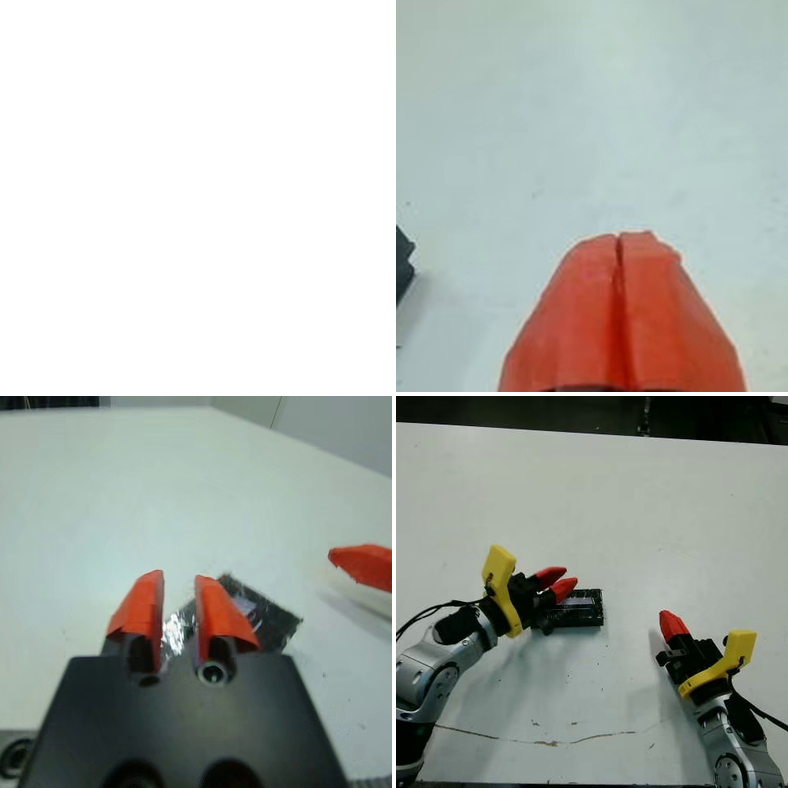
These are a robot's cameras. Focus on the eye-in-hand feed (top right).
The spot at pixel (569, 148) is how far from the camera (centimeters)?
22.6 cm
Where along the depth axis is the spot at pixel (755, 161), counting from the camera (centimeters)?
17.4 cm
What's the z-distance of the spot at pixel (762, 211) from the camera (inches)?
6.1 in
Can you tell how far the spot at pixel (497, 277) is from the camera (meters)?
0.177 m
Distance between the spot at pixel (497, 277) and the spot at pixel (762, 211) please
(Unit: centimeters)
7.9 cm
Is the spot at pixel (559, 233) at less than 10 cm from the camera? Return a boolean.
False
